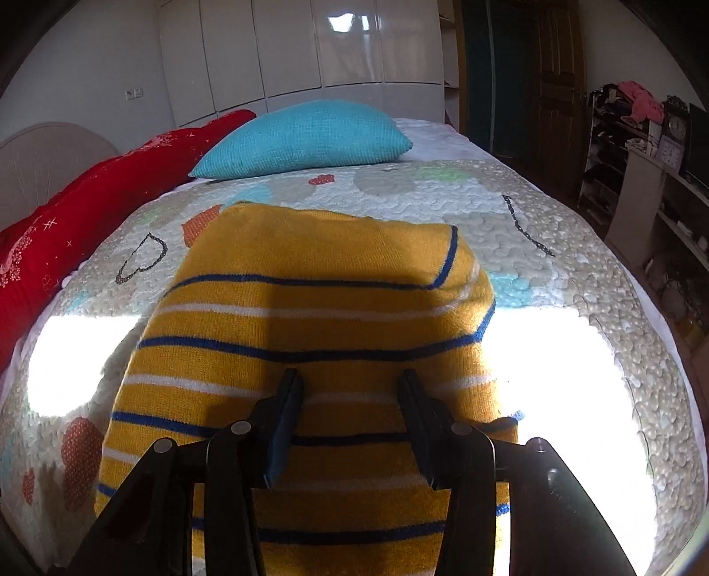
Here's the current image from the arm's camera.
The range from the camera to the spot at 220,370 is 0.11 m.
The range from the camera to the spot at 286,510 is 0.07 m.
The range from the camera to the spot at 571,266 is 0.21 m.
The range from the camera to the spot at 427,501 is 0.07 m.
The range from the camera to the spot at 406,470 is 0.08 m.
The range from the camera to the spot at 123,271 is 0.32 m.
